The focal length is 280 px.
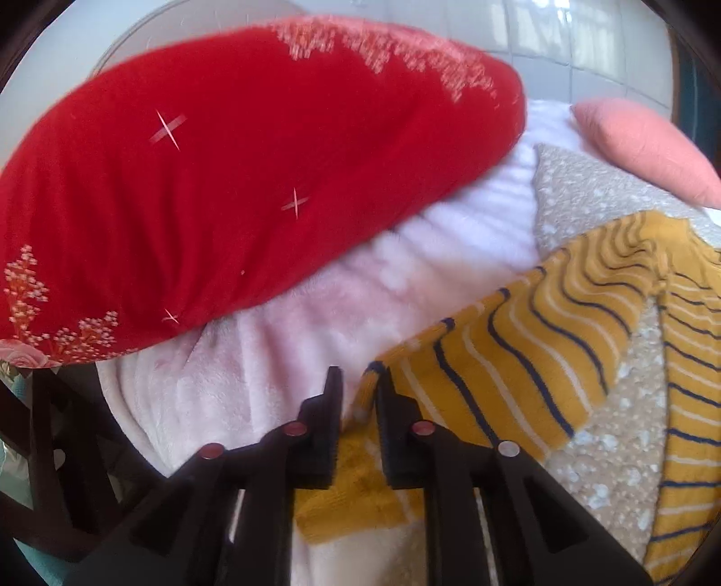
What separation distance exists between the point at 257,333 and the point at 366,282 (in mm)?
105

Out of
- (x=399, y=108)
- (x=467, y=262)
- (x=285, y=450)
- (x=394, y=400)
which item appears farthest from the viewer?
(x=467, y=262)

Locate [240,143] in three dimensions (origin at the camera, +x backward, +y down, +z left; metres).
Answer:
(-0.138, -0.097, 0.074)

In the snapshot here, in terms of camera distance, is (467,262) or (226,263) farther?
(467,262)

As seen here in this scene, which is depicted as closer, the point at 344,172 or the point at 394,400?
the point at 394,400

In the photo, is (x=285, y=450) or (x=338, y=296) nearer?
(x=285, y=450)

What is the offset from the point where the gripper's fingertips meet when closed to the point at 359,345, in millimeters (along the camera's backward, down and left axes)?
(-71, -2, 0)

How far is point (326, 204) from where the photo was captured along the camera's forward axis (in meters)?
0.200

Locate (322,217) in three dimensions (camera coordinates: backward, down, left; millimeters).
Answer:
(-205, -64, 29)

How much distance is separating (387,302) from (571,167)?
1.294ft

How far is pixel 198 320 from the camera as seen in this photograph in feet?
0.681

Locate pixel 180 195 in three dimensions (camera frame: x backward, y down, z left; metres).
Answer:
(-0.137, -0.066, 0.113)

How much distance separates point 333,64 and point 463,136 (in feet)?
0.504

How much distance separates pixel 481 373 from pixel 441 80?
9.50 inches

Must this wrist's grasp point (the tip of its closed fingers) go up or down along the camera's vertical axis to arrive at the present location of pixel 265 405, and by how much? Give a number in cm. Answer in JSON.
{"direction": "down", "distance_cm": 3.8}

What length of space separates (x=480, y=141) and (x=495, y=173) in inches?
3.73

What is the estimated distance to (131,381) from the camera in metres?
0.199

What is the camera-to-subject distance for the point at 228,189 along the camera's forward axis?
0.152 metres

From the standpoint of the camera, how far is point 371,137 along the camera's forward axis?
0.182 metres

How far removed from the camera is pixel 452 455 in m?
0.065

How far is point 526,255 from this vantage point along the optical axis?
22.3 cm

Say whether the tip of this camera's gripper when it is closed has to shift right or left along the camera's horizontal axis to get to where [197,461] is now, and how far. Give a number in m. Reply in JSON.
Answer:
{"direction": "left", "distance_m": 0.047}

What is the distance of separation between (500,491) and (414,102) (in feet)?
0.821

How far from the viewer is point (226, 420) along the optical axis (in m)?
0.167

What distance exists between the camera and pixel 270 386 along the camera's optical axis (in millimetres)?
182

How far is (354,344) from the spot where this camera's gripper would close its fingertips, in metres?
0.071

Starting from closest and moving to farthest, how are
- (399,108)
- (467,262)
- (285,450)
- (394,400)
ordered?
(285,450)
(394,400)
(399,108)
(467,262)
